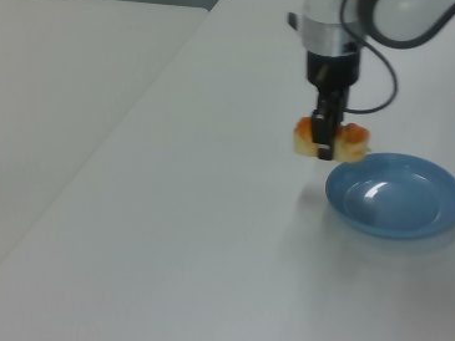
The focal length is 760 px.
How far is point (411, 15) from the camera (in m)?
0.847
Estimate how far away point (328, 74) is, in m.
1.024
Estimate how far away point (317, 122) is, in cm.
104.3
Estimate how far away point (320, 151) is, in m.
1.108
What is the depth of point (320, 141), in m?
1.076
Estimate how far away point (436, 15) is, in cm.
84.8
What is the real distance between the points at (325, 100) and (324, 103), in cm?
0.6
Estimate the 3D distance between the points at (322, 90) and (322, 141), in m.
0.076
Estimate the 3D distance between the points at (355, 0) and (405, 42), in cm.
11.4
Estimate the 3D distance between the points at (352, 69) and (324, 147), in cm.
13.2
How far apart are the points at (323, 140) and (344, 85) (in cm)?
8.6
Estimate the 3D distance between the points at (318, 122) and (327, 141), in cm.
3.9
